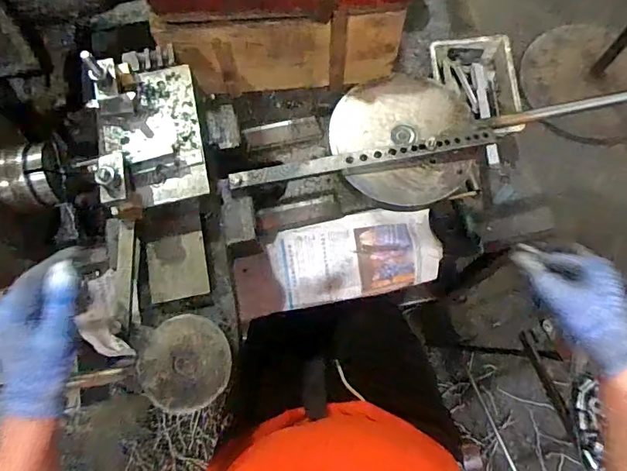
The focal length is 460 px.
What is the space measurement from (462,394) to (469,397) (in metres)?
0.020

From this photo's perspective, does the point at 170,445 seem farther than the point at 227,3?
Yes

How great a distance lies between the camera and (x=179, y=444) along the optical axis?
1228mm

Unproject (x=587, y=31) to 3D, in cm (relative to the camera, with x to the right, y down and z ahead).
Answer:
(100.2, -74.7, 167.6)

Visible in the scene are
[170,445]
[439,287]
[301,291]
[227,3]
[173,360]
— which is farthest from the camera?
[439,287]

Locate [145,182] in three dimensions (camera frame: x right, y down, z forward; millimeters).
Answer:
(-194, -61, 526)

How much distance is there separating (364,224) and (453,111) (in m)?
0.196

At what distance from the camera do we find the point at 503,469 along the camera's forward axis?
1.257 metres

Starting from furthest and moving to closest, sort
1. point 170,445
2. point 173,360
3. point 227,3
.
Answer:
point 170,445 > point 227,3 > point 173,360

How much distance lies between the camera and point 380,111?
604mm

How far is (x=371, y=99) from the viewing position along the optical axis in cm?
60.8

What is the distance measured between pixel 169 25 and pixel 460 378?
1.162m

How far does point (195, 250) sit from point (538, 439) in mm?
1183

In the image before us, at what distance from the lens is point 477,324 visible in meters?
1.357

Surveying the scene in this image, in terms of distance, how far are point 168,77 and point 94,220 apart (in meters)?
0.215

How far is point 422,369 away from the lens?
0.678 metres

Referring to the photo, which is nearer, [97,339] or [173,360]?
[173,360]

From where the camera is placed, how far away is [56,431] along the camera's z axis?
128.8cm

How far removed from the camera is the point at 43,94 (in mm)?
712

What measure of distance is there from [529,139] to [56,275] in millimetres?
1618

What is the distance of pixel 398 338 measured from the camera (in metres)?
0.698

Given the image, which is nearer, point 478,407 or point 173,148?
point 173,148

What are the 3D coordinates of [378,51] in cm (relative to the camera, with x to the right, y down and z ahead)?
(9.9, -28.2, 70.2)
